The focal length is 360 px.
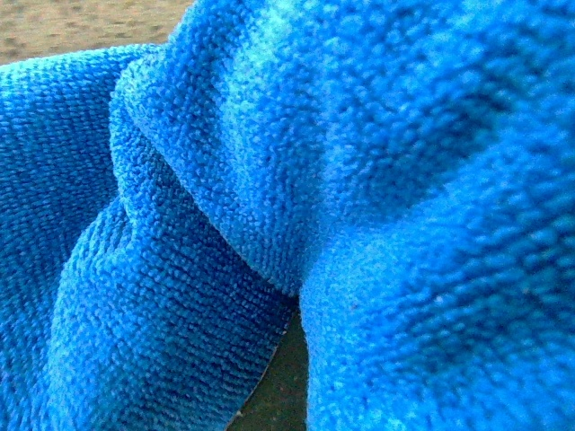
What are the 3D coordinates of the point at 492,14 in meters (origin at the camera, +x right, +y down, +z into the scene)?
(0.031, -0.031, 0.054)

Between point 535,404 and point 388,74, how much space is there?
0.182ft

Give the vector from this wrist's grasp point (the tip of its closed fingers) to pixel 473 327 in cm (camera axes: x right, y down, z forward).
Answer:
(2.3, -0.5, -4.2)

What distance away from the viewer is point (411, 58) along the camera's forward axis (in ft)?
0.19

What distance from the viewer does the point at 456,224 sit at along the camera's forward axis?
56 millimetres

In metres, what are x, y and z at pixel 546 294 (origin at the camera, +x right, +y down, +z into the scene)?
(0.040, 0.011, 0.054)

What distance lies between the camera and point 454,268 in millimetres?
58

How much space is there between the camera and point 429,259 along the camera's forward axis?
0.06 metres

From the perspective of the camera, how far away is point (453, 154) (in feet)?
0.19

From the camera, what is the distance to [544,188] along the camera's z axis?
50 mm

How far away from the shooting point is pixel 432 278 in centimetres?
6.2

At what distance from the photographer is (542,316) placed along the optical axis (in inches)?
2.13

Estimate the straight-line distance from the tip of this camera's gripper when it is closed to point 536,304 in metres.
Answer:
0.06

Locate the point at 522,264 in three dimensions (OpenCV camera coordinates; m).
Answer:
(0.036, 0.007, 0.055)

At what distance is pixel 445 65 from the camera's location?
5.4cm

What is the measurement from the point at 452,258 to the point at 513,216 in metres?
0.01
